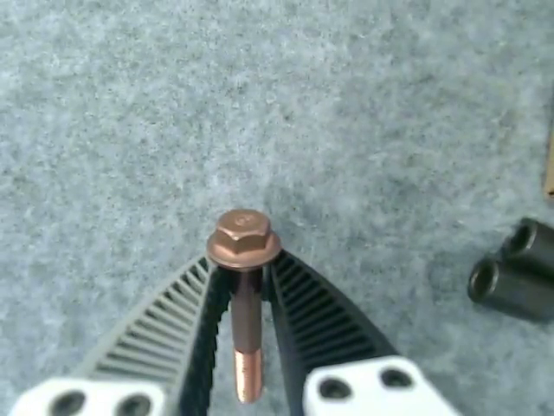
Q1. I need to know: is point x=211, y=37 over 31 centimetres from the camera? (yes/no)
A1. No.

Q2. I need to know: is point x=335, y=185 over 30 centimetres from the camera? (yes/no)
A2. No.

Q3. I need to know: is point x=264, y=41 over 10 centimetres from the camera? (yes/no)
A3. Yes.

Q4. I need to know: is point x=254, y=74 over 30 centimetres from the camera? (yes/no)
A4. No.

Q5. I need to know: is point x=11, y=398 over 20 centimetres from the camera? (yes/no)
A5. No.

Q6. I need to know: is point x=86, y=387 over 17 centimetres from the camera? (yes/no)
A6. No.

